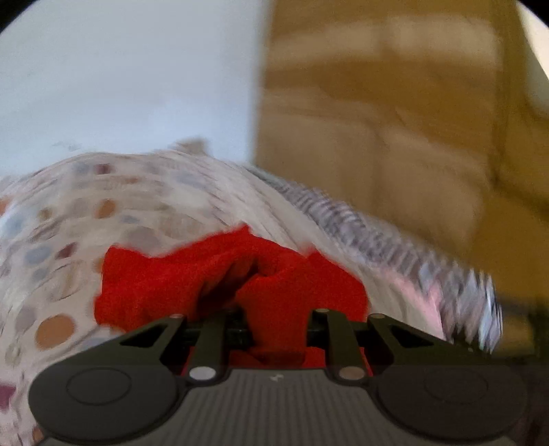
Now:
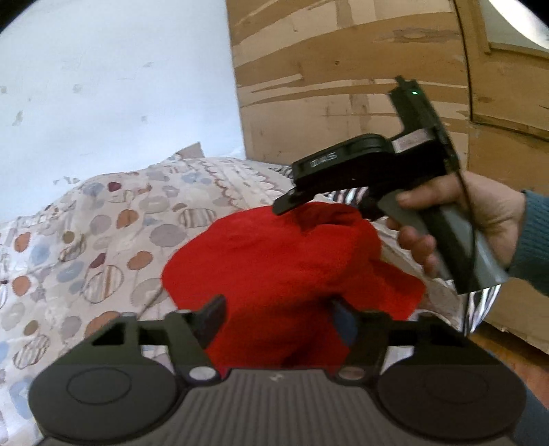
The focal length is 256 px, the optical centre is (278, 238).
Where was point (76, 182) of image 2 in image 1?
[74, 149]
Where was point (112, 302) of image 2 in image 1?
[69, 304]
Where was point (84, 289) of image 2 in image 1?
[46, 279]
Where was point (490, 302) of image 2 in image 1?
hidden
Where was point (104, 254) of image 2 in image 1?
[74, 244]
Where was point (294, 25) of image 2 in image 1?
[327, 38]
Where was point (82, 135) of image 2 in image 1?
[90, 104]
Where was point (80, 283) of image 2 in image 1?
[44, 271]
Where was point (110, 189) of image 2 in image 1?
[99, 172]
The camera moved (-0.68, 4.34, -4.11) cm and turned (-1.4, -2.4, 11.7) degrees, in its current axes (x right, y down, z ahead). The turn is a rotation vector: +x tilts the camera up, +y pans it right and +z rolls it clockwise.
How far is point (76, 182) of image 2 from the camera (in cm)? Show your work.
Same point in image 1: (74, 149)
Lens distortion: too large to triangulate
Depth by eye: about 104.5 cm
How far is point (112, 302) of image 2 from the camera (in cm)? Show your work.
Same point in image 1: (69, 304)
Lens distortion: too large to triangulate
Depth by eye: about 30.0 cm
